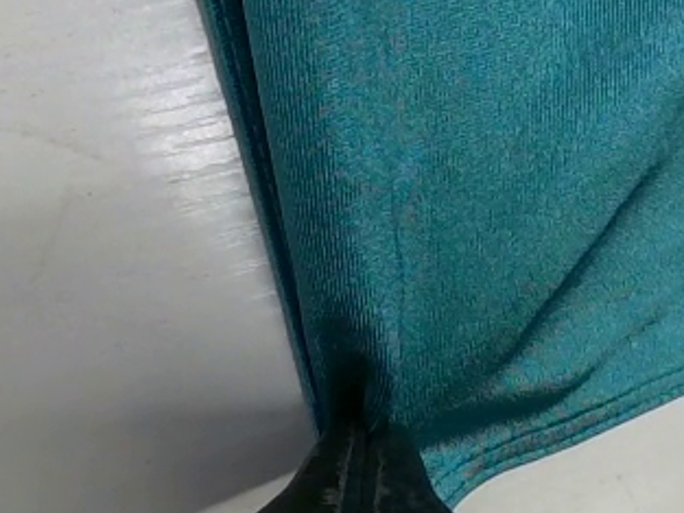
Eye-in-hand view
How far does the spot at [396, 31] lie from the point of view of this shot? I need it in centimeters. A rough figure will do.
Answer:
13
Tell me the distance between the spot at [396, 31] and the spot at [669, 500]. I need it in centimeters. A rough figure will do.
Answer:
14
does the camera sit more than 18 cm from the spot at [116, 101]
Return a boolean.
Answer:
false
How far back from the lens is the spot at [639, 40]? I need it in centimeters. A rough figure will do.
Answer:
14
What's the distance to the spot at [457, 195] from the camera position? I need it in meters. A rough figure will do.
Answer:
0.14
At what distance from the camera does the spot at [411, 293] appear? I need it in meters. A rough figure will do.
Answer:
0.14
